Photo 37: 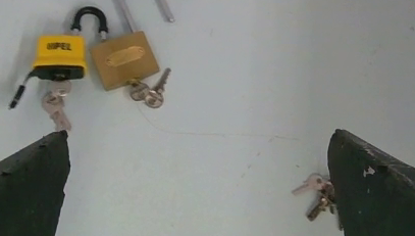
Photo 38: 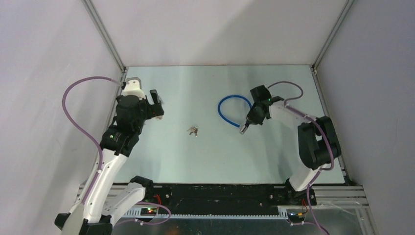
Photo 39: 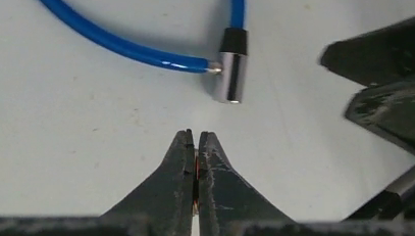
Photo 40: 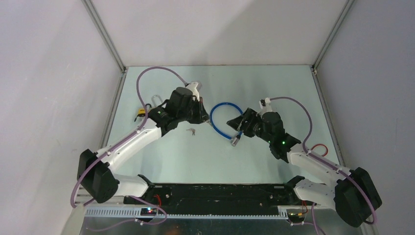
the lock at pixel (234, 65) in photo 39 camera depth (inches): 13.7
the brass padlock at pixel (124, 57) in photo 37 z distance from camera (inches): 16.7
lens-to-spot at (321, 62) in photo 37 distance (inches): 18.3
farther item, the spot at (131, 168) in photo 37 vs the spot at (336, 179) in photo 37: spot at (131, 168) in photo 37
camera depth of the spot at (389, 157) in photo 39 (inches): 18.9
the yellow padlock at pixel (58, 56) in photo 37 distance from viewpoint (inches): 15.9
